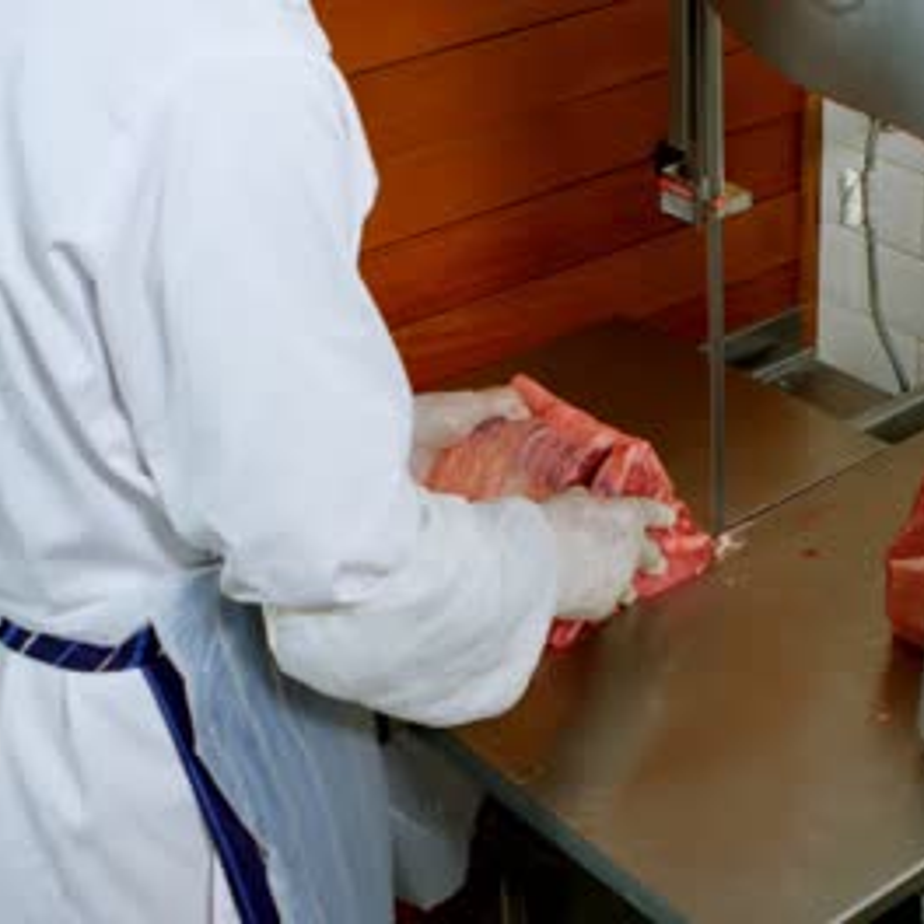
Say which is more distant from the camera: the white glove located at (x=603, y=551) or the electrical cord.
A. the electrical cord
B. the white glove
A
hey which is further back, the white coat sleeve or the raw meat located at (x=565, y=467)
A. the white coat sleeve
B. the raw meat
B
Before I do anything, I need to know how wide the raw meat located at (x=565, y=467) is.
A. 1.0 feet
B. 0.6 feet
B
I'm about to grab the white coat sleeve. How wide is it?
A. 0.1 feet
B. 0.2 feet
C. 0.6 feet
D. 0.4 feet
C
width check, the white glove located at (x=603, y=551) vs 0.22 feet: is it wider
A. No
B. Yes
B
